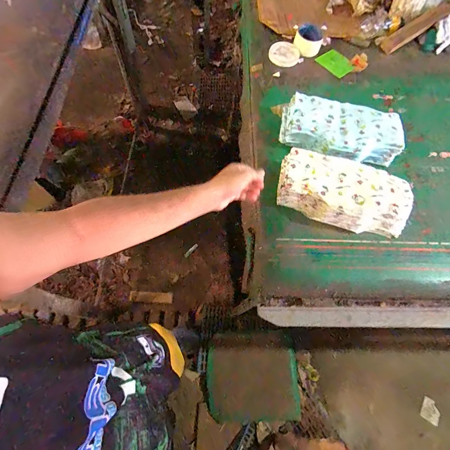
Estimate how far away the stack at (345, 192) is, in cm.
65.7
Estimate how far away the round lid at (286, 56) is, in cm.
85.7
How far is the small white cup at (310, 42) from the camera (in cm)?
84.6
